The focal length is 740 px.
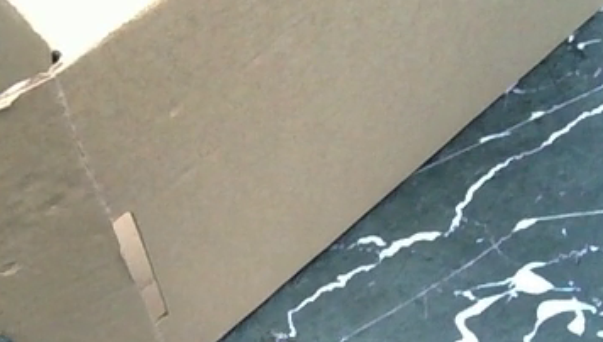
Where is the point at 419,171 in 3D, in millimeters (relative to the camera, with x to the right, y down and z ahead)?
(36, 1, 248)

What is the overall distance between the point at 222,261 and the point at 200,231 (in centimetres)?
2.1

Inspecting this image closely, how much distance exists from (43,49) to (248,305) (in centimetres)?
12.4

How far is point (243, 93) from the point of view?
140mm

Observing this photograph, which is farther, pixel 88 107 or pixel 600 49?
pixel 600 49

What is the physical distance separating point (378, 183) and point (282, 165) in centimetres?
6.2

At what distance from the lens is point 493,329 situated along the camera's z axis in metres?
0.215

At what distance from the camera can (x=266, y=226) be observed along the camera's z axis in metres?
0.186

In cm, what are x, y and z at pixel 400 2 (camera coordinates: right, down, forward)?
(2.0, -3.5, 16.5)

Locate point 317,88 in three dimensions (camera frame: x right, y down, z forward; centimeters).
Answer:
(0.3, -1.7, 16.1)

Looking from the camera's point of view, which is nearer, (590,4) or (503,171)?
(503,171)

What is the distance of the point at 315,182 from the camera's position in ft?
0.627

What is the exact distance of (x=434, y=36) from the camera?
0.621ft

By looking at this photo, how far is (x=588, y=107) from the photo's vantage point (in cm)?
25.9

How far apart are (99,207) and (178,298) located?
0.171 ft

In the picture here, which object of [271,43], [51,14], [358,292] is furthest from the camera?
[358,292]

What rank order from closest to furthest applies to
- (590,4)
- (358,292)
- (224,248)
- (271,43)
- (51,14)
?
1. (51,14)
2. (271,43)
3. (224,248)
4. (358,292)
5. (590,4)

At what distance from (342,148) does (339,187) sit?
17mm

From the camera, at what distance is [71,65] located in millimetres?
101

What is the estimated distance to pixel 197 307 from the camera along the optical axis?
0.605 feet

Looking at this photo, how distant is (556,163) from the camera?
0.811 feet

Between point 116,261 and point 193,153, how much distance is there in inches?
1.07

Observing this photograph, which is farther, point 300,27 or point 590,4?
point 590,4
